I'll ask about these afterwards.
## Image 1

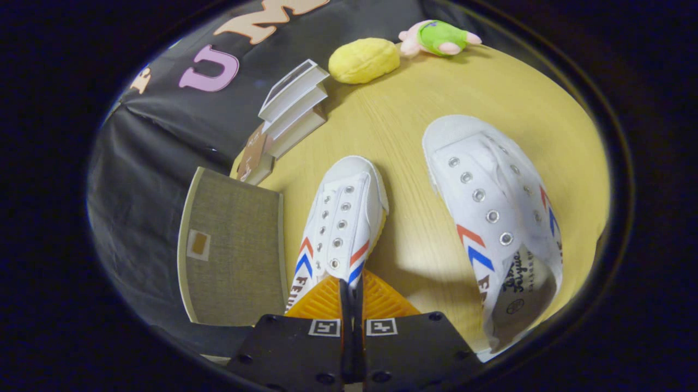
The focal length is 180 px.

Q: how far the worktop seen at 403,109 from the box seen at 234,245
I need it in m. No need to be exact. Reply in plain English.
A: They're about 0.33m apart.
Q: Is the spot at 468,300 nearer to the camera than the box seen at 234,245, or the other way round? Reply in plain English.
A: It's the spot at 468,300.
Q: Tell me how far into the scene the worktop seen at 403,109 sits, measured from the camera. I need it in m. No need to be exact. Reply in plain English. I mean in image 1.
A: I'd estimate 0.22m.
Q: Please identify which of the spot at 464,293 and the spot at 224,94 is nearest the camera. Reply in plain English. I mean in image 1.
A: The nearer one is the spot at 464,293.
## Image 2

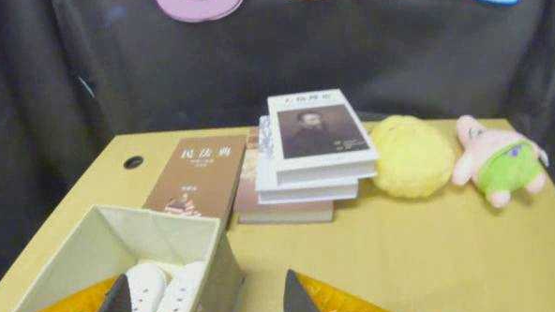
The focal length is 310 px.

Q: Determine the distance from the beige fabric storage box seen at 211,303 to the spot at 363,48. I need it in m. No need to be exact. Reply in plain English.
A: Looks like 0.75m.
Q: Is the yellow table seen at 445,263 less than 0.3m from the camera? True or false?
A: False.
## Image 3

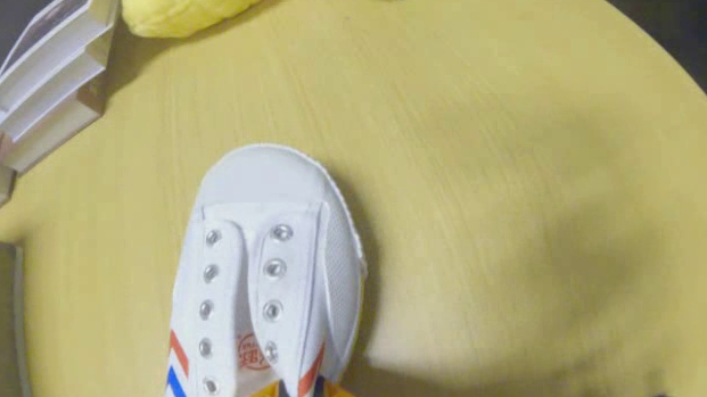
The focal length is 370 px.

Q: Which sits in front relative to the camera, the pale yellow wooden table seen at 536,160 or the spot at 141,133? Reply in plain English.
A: That would be the pale yellow wooden table seen at 536,160.
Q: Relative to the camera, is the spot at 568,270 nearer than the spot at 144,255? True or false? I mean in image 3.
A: True.
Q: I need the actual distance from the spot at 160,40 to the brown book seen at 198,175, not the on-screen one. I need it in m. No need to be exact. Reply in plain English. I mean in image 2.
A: About 0.53m, straight-line.
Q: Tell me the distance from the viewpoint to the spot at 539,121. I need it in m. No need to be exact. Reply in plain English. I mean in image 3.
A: Looks like 0.22m.
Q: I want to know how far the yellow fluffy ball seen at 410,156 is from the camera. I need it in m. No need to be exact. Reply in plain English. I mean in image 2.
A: The depth is 0.49m.
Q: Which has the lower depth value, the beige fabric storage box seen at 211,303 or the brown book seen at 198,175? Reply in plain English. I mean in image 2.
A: It looks like the beige fabric storage box is nearer.
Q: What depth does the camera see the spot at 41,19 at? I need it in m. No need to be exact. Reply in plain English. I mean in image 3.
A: About 0.32m from the camera.
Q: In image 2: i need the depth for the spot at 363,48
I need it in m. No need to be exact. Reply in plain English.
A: Roughly 0.75m from the viewpoint.
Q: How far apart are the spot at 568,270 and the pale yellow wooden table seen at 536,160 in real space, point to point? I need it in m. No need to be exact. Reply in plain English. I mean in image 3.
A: I get 0.08m.
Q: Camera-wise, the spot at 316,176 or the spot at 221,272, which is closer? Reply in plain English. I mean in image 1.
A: the spot at 221,272
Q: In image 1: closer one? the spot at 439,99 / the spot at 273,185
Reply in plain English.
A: That's the spot at 439,99.
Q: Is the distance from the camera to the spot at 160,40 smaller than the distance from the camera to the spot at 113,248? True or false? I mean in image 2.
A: False.
